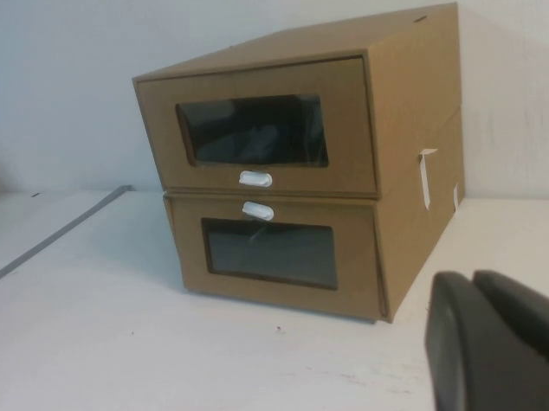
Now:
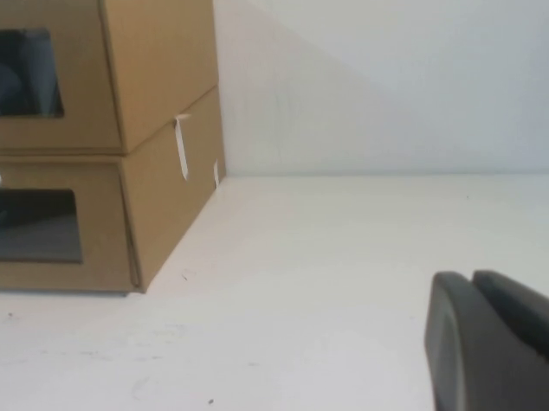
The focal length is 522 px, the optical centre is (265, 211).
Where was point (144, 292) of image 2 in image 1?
[390, 321]
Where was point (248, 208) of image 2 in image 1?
[491, 236]
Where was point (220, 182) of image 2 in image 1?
[459, 204]
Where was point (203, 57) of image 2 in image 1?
[449, 85]
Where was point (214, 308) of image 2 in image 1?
hidden
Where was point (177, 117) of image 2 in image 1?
[423, 152]
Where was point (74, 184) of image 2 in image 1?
[333, 222]
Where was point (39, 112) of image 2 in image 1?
[306, 161]
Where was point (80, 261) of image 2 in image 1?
[336, 289]
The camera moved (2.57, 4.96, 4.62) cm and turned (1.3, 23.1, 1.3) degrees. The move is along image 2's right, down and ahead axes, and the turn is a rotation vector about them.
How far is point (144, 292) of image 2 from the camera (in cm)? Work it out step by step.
Match in image 1: (390, 321)
Lens distortion: small
Without the rotation = (390, 321) rotated by (-1.3, -23.1, -1.3) degrees = (179, 331)
Disparity in y = 331 - 292 = 39 px
Pixels from centre = 331 - 211 = 120 px
Depth = (focal length * move down - pixels from centre * move ahead) / disparity = (522 * 4.96 - 120 * 4.62) / 39 = (2589.12 - 554.4) / 39 = 2034.72 / 39 = 52.2 cm
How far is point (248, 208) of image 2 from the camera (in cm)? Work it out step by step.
Match in image 1: (491, 236)
Lens distortion: small
Without the rotation = (491, 236) rotated by (-1.3, -23.1, -1.3) degrees = (269, 243)
Disparity in y = 243 - 208 = 35 px
Pixels from centre = 243 - 211 = 32 px
Depth = (focal length * move down - pixels from centre * move ahead) / disparity = (522 * 4.96 - 32 * 4.62) / 35 = (2589.12 - 147.84) / 35 = 2441.28 / 35 = 69.8 cm
